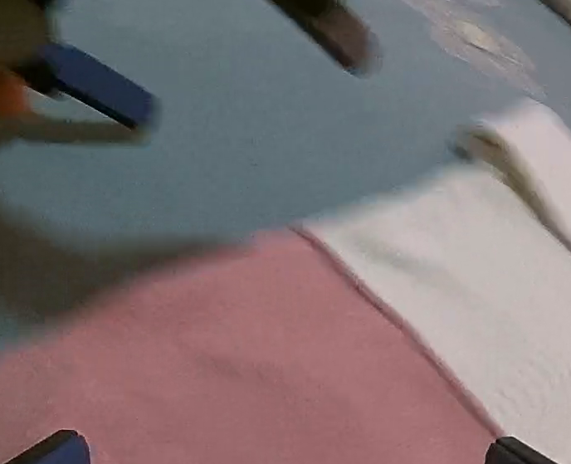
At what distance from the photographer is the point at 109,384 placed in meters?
0.178

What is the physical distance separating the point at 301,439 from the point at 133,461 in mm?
55

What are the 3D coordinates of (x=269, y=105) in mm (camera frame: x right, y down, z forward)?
(-9, -69, 332)

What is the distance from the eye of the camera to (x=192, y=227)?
0.242 metres

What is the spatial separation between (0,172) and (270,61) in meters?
0.196

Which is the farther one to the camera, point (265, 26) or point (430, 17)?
point (430, 17)

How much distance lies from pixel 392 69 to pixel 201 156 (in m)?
0.218

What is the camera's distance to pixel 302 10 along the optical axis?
186 millimetres

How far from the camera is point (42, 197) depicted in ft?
0.727

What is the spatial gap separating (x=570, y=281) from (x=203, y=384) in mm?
239

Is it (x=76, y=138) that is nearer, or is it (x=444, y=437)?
(x=444, y=437)

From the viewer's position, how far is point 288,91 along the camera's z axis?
0.351 meters

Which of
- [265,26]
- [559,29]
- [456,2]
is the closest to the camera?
[265,26]

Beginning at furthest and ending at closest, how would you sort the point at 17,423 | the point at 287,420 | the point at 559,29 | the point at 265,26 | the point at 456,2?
the point at 559,29 > the point at 456,2 > the point at 265,26 > the point at 287,420 > the point at 17,423

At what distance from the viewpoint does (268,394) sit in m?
0.197

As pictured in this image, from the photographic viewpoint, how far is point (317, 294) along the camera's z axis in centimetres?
23.8

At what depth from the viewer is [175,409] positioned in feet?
0.593

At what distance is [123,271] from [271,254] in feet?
0.203

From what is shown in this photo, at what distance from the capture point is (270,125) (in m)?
0.317

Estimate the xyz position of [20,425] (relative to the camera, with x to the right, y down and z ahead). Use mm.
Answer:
(-75, 53, 157)

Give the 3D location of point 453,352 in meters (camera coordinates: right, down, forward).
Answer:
(0.070, 0.049, 0.246)

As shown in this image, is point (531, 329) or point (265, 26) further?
point (265, 26)

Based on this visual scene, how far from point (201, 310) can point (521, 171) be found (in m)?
0.246
